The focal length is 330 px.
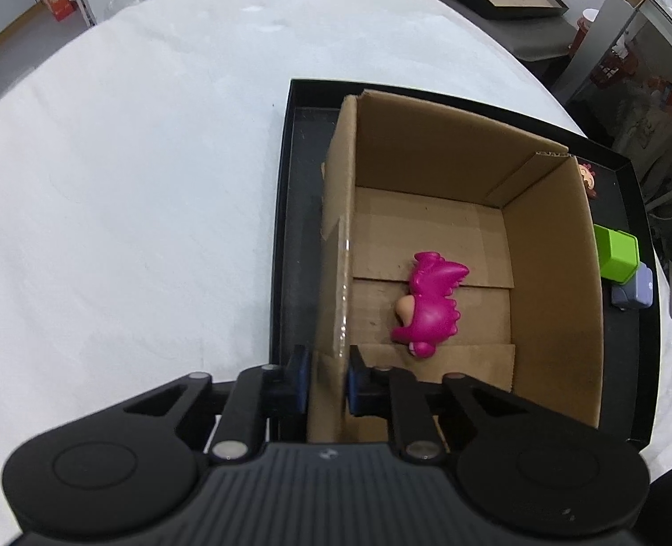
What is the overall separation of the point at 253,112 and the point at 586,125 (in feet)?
2.46

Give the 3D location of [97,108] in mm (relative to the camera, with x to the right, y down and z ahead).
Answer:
(-245, -172, 244)

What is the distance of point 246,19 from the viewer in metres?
0.29

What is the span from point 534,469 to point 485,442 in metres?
0.01

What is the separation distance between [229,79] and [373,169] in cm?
18.2

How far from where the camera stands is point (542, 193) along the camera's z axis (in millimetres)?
182

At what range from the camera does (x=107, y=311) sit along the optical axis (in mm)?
199

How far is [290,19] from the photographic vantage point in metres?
0.30

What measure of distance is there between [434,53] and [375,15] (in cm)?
9.1

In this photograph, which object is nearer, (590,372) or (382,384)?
(382,384)

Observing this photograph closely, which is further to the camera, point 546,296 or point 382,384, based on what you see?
point 546,296

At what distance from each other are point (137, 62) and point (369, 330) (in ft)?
1.21

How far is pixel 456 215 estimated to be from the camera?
9.00 inches

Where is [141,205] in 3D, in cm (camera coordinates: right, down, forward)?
(-15.1, -5.3, 22.3)

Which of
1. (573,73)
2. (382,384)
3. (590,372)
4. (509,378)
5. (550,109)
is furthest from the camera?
(573,73)

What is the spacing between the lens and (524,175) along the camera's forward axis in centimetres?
18.2

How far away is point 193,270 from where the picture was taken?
214mm

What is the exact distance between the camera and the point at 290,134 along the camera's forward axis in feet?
0.77

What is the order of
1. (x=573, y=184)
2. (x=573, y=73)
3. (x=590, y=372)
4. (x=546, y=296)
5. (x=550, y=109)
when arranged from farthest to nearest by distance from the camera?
1. (x=573, y=73)
2. (x=550, y=109)
3. (x=546, y=296)
4. (x=573, y=184)
5. (x=590, y=372)

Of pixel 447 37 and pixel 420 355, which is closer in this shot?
pixel 420 355

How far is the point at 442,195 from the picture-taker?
224 millimetres

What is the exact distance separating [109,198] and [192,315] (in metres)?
0.13

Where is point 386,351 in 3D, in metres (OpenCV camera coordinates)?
(0.031, 0.049, 0.200)
